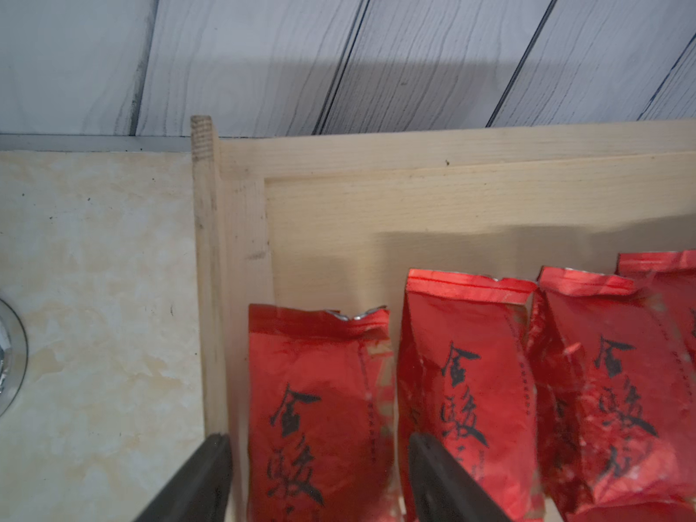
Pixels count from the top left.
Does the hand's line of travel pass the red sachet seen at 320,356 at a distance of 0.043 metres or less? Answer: Yes
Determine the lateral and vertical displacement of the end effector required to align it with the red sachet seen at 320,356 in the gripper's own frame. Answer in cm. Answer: Go 0.3 centimetres right and 2.4 centimetres up.
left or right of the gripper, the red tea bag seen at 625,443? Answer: My answer: right.
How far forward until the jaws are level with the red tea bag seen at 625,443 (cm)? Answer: Estimated 0.6 centimetres.
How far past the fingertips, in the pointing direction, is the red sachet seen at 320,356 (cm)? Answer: About 1.1 centimetres.
